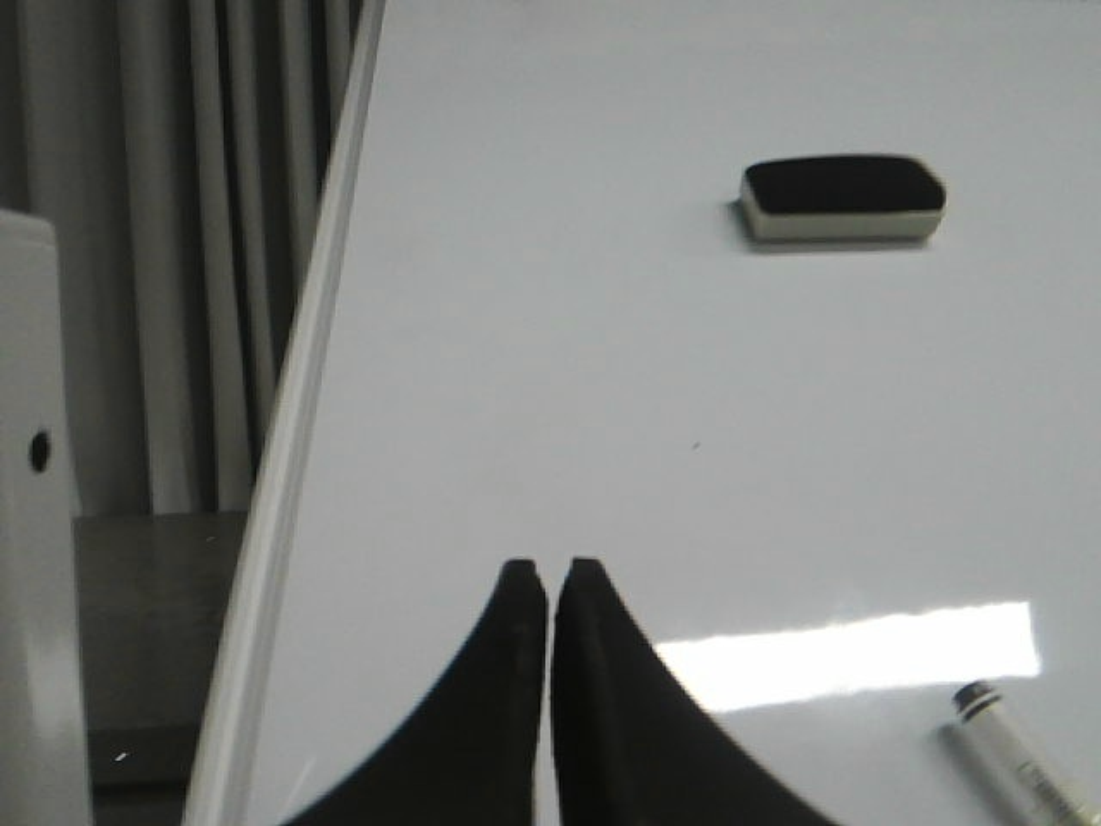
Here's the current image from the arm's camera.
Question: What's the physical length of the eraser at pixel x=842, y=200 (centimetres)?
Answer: 11.8

